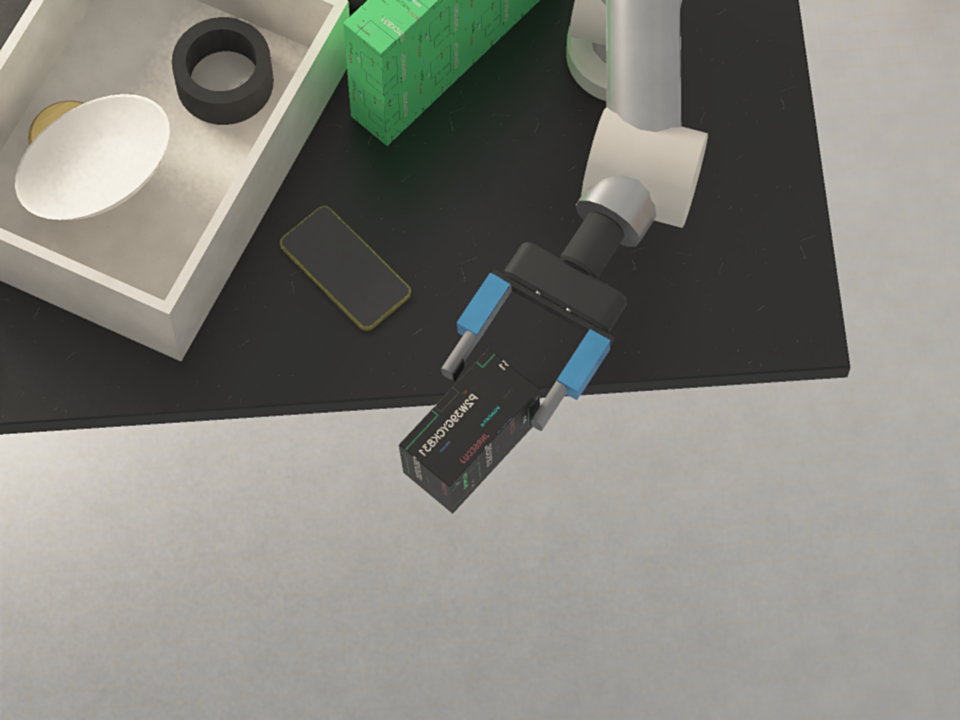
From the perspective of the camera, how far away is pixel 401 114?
282.0 centimetres

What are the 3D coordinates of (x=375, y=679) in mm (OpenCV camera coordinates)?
(-138, 421, 3483)

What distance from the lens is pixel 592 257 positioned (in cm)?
252.8

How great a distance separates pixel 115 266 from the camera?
9.149ft

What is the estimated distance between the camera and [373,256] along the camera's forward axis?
2788 millimetres

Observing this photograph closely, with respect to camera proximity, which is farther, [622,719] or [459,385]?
[622,719]

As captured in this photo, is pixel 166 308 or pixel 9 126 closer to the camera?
pixel 166 308

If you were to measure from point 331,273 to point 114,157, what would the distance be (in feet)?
0.848

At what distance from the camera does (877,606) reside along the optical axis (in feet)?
11.566

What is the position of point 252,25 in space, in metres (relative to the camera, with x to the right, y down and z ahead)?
(-0.250, -0.367, 2.904)

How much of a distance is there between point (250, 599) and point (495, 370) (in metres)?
1.151

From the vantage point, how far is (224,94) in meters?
2.815

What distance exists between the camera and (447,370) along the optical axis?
2.498m

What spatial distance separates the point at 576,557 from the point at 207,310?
94.4 centimetres

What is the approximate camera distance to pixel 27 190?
2759 mm

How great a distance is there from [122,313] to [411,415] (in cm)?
97.6

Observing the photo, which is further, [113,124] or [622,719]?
[622,719]

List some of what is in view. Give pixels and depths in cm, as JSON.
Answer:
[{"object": "phone", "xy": [345, 268], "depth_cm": 278.3}, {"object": "bowl", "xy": [92, 157], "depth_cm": 279.1}]
